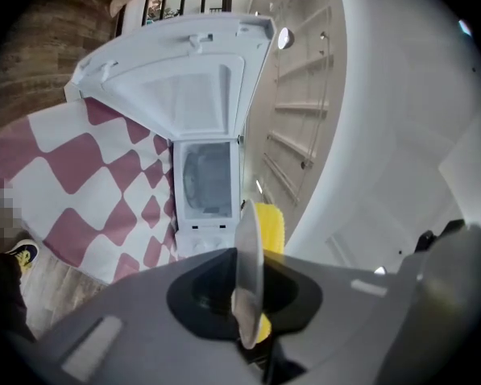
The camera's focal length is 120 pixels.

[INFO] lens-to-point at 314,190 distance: 154.9 cm.
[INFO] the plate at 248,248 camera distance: 10.0 cm.
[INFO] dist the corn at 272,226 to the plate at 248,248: 4.9 cm.
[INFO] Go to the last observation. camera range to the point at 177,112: 20.1 cm.
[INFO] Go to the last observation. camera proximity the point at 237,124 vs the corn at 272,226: The corn at 272,226.
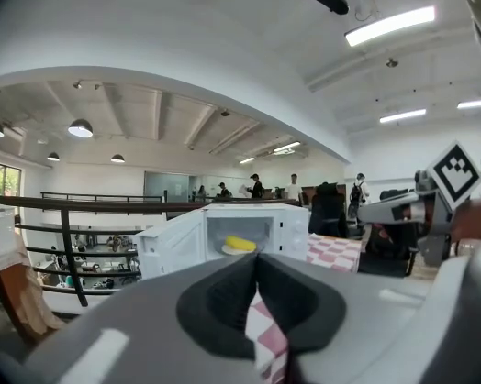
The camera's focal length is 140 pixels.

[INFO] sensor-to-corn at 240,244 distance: 56.7 cm.
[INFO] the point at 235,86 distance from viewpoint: 141.2 cm.
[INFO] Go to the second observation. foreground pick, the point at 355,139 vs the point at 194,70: The point at 194,70.
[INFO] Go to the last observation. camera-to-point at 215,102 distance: 141.6 cm.
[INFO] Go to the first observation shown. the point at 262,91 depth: 393.6 cm.
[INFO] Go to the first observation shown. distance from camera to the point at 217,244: 42.2 cm.
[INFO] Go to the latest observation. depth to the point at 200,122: 394.8 cm.
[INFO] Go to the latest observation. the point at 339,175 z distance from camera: 411.6 cm.
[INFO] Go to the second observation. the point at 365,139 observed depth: 346.7 cm.
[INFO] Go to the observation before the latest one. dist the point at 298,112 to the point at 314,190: 337.8 cm.
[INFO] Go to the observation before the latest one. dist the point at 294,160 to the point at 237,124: 428.3 cm.
